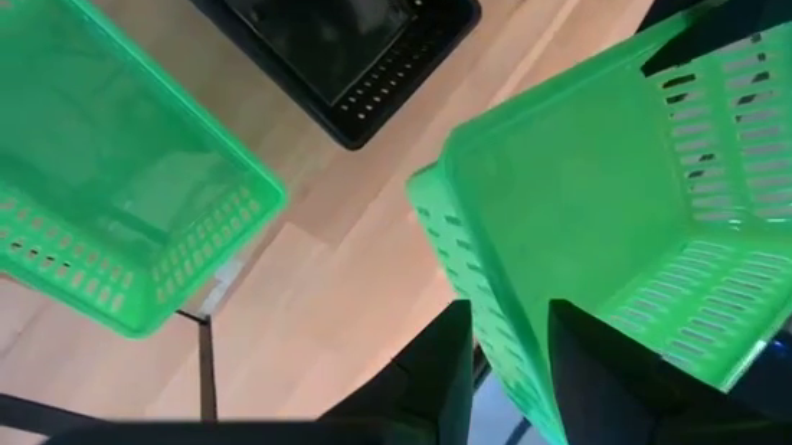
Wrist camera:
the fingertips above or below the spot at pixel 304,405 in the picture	above
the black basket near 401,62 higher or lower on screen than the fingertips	higher
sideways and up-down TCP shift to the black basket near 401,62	1.9 in to the left, 2.4 in up
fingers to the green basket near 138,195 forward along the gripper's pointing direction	6.9 in
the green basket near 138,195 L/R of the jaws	left
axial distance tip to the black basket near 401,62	8.0 in
